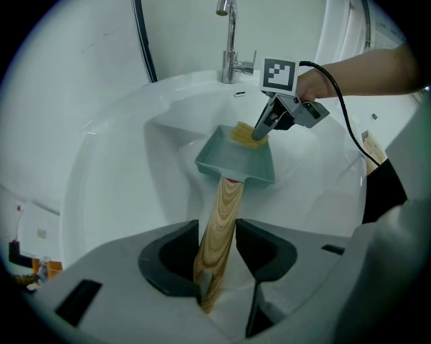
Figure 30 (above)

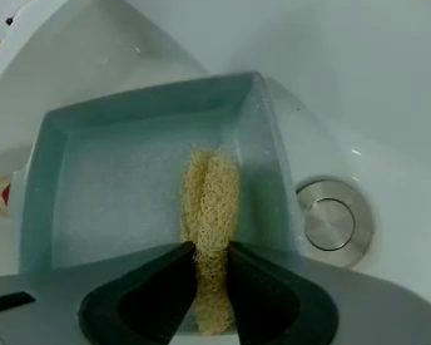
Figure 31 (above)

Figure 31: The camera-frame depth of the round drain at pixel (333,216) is 12.2 cm.
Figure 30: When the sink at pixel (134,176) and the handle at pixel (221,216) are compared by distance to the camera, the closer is the handle.
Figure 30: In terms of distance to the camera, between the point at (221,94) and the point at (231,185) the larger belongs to the point at (221,94).
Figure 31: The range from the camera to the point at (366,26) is 6.0 cm.
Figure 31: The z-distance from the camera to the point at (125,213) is 14.6 cm.
